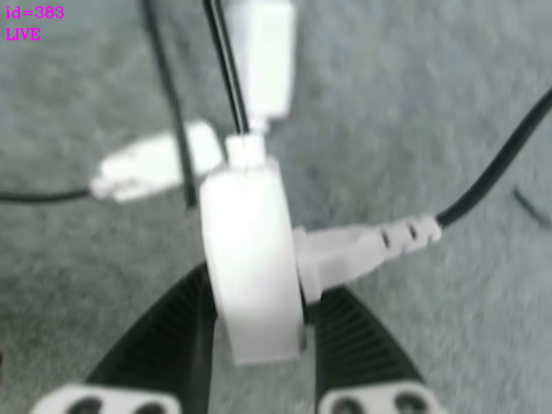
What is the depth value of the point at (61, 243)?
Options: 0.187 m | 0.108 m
0.187 m
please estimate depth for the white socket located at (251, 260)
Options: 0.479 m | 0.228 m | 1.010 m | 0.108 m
0.108 m
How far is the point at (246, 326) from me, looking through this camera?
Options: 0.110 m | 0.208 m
0.110 m
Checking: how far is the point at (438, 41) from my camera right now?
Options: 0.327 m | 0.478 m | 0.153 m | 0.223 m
0.223 m
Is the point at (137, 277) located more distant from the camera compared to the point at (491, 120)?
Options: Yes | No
No
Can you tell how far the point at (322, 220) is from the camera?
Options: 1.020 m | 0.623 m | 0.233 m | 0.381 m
0.233 m
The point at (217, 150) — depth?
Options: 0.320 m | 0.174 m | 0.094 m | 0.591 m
0.174 m
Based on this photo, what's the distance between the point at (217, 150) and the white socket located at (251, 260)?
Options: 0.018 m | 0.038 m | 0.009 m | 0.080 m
0.080 m
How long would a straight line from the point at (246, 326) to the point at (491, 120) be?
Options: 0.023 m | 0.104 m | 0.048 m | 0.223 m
0.223 m
